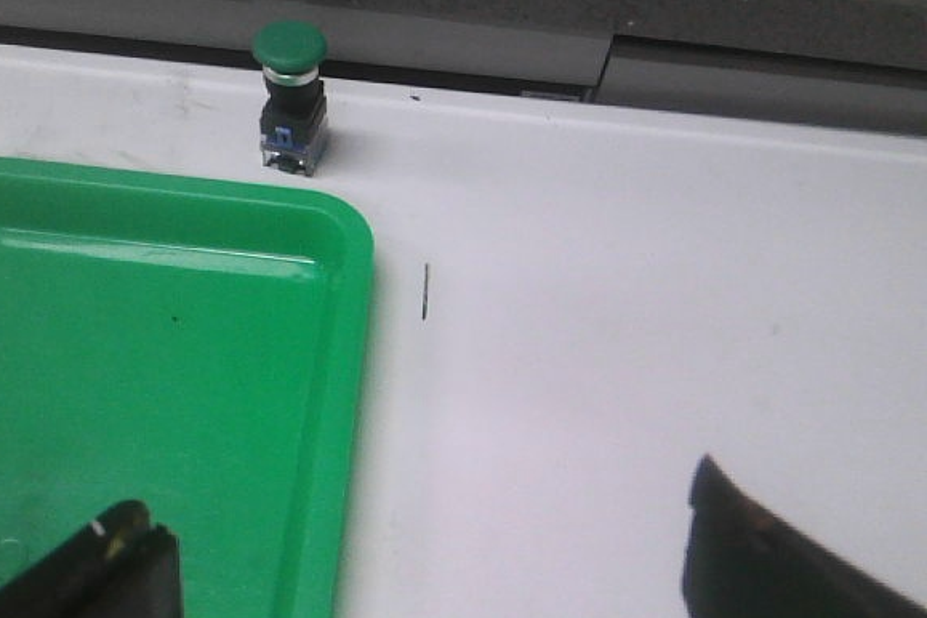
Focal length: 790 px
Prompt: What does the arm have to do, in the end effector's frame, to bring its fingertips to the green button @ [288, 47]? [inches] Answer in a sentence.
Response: Using the gripper's own axes, the move from the fingertips to the green button @ [288, 47] is 3 in left, 3 in up and 13 in forward.

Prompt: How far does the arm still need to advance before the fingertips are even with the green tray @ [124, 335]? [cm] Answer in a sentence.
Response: The approach depth from the fingertips to the green tray @ [124, 335] is about 26 cm.

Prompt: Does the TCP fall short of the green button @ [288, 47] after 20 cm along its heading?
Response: yes

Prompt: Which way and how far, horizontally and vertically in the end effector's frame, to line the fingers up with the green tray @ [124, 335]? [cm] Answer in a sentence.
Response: The alignment correction needed for the green tray @ [124, 335] in the gripper frame is 14 cm left and 6 cm down.

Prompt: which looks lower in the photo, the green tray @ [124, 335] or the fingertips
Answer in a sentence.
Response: In the photo, the fingertips appear lower than the green tray @ [124, 335].

